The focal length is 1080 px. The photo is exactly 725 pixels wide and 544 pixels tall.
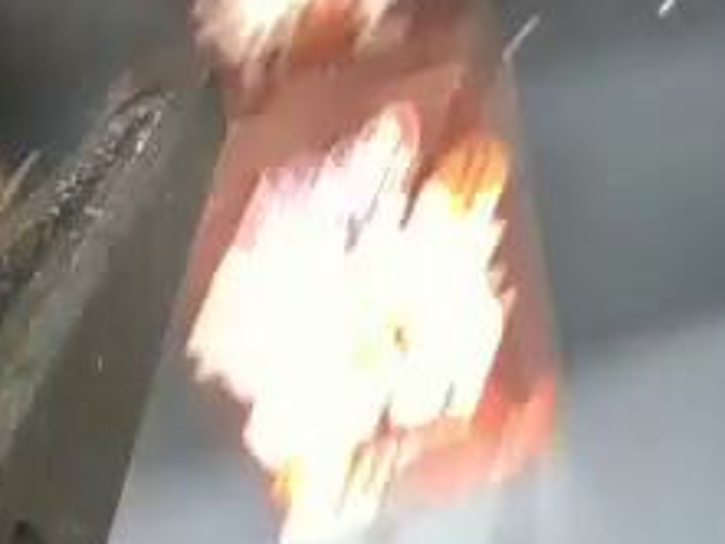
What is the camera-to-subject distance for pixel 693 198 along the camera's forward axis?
0.370 meters

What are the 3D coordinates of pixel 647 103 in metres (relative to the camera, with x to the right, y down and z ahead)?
(0.110, -0.065, 0.403)

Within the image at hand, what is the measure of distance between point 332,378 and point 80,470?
0.708 ft

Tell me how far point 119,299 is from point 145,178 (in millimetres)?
13

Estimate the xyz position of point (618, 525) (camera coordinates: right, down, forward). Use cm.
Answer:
(7.2, 7.2, 30.3)

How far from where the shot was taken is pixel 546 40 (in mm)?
428

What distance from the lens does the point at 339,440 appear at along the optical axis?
32.6 centimetres

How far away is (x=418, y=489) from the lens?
0.329 m

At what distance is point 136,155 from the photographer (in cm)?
10.9

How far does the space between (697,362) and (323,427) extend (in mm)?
116

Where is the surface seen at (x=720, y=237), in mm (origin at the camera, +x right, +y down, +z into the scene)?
(123, -11, 357)

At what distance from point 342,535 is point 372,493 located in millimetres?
15

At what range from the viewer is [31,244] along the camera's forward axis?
3.89 inches

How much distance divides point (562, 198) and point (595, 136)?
0.034 m

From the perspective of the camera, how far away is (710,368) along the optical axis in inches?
12.86

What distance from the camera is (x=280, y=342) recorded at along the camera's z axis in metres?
0.297

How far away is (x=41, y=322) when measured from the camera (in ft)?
0.304
